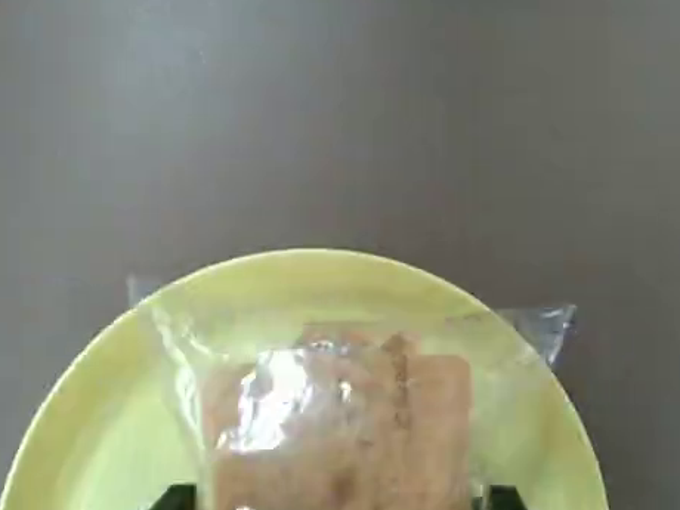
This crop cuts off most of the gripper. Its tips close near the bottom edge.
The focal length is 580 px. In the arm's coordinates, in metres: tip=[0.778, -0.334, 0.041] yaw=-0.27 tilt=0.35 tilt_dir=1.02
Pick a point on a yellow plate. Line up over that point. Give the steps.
Yellow plate: at (79, 441)
Where the gripper would land: (346, 501)
Error right in the image ≈ -0.084 m
Error up in the image ≈ 0.015 m
Image right, in the arm's axes = (cos(yaw), sin(yaw)) = (cos(-0.27), sin(-0.27)) = (0.964, -0.267)
Image up, in the arm's axes = (-sin(yaw), cos(yaw)) = (0.267, 0.964)
Move = error right × image right + error up × image up = -0.084 × (0.964, -0.267) + 0.015 × (0.267, 0.964) = (-0.077, 0.037) m
New position = tip + move = (0.778, -0.334) + (-0.077, 0.037) = (0.701, -0.297) m
Length of the move = √((-0.077)² + 0.037²) = 0.085 m
Already lined up (within 0.02 m)? 0.085 ≥ 0.02, so no
